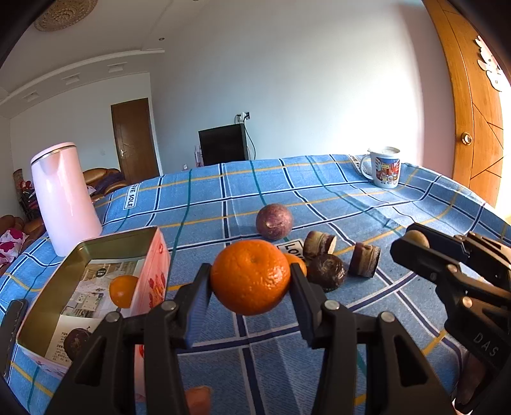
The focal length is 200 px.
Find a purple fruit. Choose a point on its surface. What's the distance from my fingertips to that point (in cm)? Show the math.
Where the fingertips would meet: at (249, 269), depth: about 13.1 cm
Purple fruit: at (274, 221), depth: about 23.9 cm
Ahead = object depth - fingertip depth = 23.9 - 13.1 = 10.8 cm
Right of the fingertips: about 3.0 cm
Down from the fingertips: about -3.1 cm
Distance = sqrt(ahead^2 + right^2 + down^2) = sqrt(10.8^2 + 3.0^2 + (-3.1)^2) = 11.6 cm
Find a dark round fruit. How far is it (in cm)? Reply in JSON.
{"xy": [325, 271], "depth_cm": 16.7}
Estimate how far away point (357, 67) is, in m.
0.802
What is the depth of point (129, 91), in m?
2.963
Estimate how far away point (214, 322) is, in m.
0.149
